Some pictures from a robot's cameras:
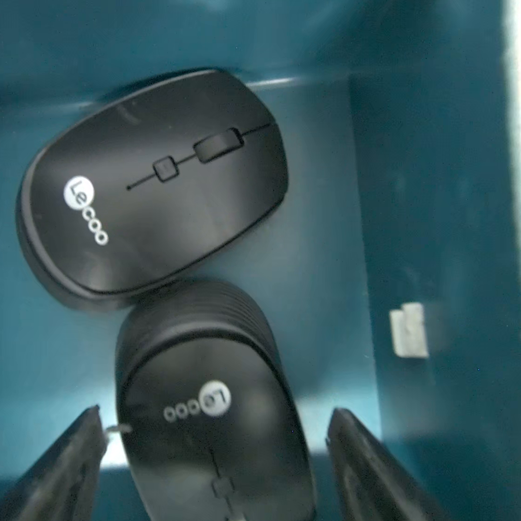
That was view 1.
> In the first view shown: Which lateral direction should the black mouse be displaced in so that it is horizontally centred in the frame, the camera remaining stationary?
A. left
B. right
B. right
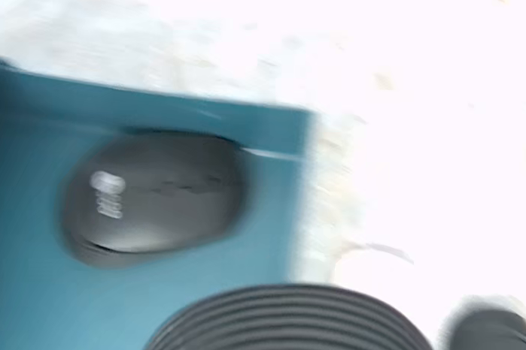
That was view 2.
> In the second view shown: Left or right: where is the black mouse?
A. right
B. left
B. left
